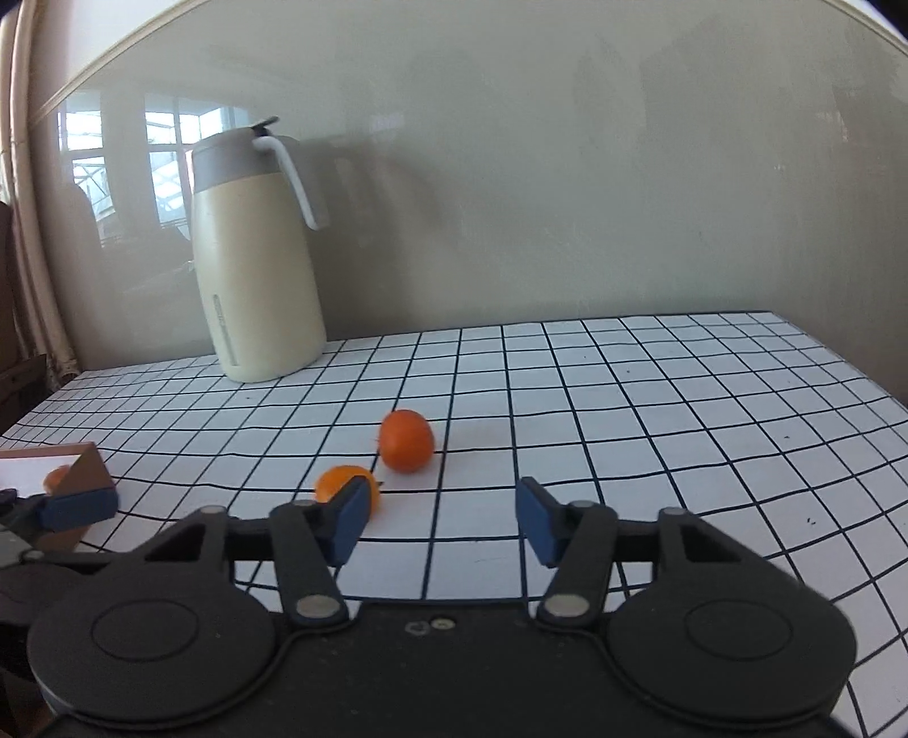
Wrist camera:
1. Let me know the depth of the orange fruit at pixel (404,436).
254 millimetres
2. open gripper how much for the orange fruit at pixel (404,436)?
34 millimetres
